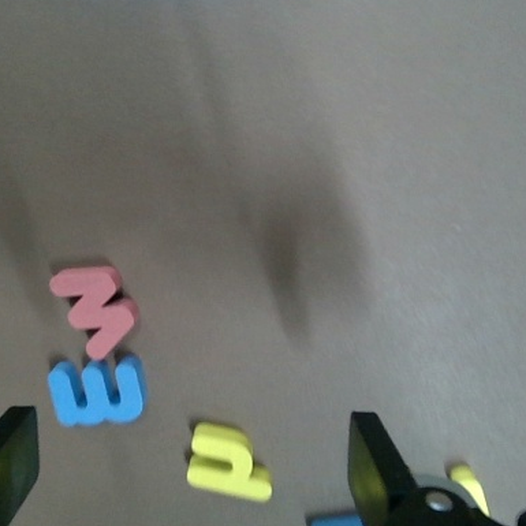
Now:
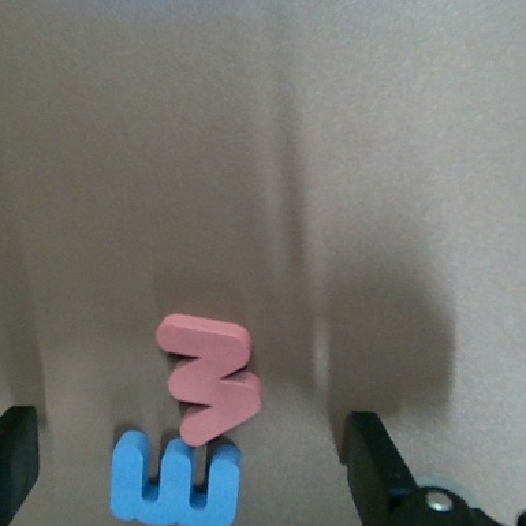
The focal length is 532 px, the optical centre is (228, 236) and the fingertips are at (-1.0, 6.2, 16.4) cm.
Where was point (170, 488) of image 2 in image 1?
[93, 395]
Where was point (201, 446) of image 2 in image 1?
[105, 358]
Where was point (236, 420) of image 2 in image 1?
[120, 333]
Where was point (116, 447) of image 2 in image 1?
[48, 373]
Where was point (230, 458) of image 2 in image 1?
[128, 363]
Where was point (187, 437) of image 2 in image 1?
[93, 354]
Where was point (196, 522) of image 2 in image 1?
[117, 415]
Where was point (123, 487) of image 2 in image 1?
[62, 402]
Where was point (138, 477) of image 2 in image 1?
[70, 393]
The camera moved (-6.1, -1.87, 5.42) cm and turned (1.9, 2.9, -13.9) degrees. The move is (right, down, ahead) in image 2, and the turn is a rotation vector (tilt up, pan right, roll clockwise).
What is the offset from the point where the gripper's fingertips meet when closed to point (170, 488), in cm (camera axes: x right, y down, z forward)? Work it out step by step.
Match in image 1: (93, 395)
Lens distortion: small
With the camera's turn undone = (93, 395) rotated by (-1.9, -2.9, 13.9) degrees = (25, 375)
Parallax in x = 25 - 170 = -145 px
Pixels from centre = 25 - 228 = -203 px
Depth = (focal length × move right - pixels from centre × move ahead) / parallax = (532 × (-6.1) - (-203) × 5.42) / (-145) = (-3245.2 - (-1100.26)) / (-145) = -2144.94 / (-145) = 14.8 cm
Right of the camera = (x - centre x) × depth / focal length = (170 - 228) × 14.8 / 532 = -1.6 cm
Down from the camera = (y - centre y) × depth / focal length = (488 - 236) × 14.8 / 532 = 7.0 cm
Offset = (right, down, depth) - fingertips = (-1.6, 7.0, 14.8) - (-1.0, 6.2, 16.4) = (-0.6, 0.8, -1.6) cm
Between the fingers? yes
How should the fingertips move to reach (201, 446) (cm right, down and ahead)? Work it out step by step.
Match in image 1: (105, 358)
Lens distortion: small
With the camera's turn undone = (105, 358) rotated by (-1.9, -2.9, 13.9) degrees = (47, 341)
Parallax in x = 47 - 201 = -154 px
Pixels from centre = 47 - 228 = -181 px
Depth = (focal length × move right - pixels from centre × move ahead) / parallax = (532 × (-6.1) - (-181) × 5.42) / (-154) = (-3245.2 - (-981.02)) / (-154) = -2264.18 / (-154) = 14.7 cm
Right of the camera = (x - centre x) × depth / focal length = (201 - 228) × 14.7 / 532 = -0.7 cm
Down from the camera = (y - centre y) × depth / focal length = (446 - 236) × 14.7 / 532 = 5.8 cm
Offset = (right, down, depth) - fingertips = (-0.7, 5.8, 14.7) - (-1.0, 6.2, 16.4) = (0.3, -0.4, -1.7) cm
Between the fingers? yes
